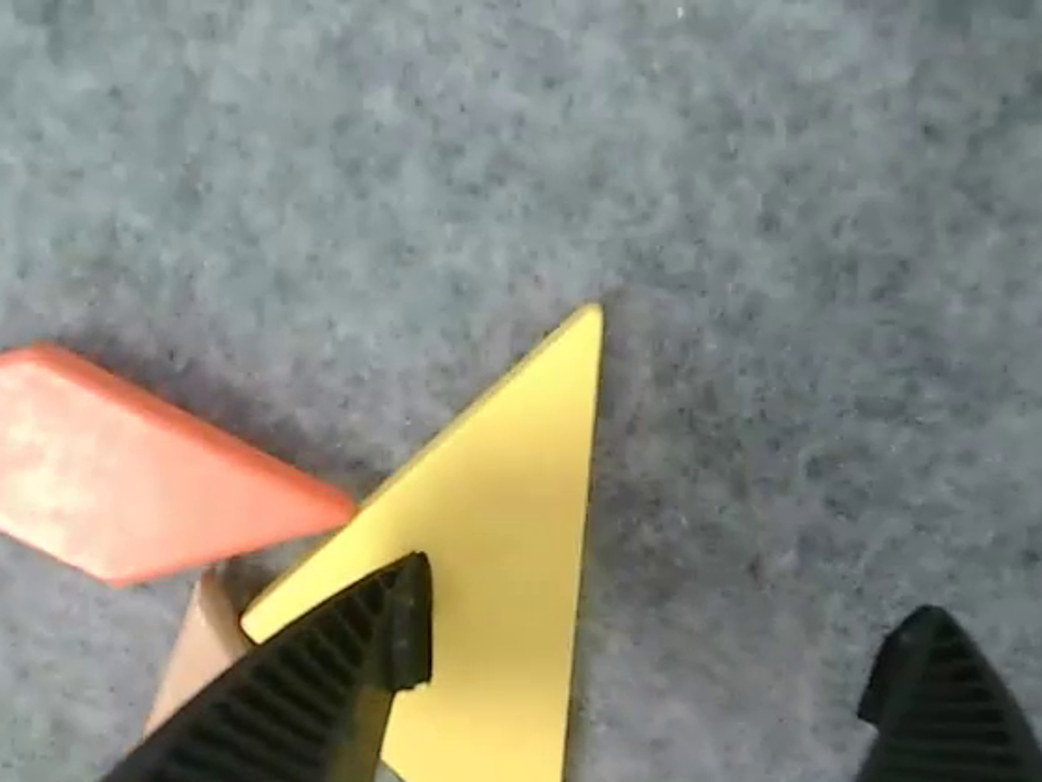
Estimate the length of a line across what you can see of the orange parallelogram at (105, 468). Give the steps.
Real size ~ 2.8 cm
Edge pixels: (62, 561), (143, 389)
Size in pixels = sqrt((143 - 62)**2 + (561 - 389)**2) = 190 px
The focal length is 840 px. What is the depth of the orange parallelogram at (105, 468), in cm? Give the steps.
Distance from the camera = focal length * real size / size in pixels = 840 * 2.8 / 190 = 12.4 cm
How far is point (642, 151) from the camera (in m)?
0.122
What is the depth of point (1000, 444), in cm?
13.5
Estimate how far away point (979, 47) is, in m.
0.122
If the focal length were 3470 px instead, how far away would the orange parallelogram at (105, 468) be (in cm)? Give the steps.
Distance from the camera = focal length * real size / size in pixels = 3470 * 2.8 / 190 = 51.1 cm
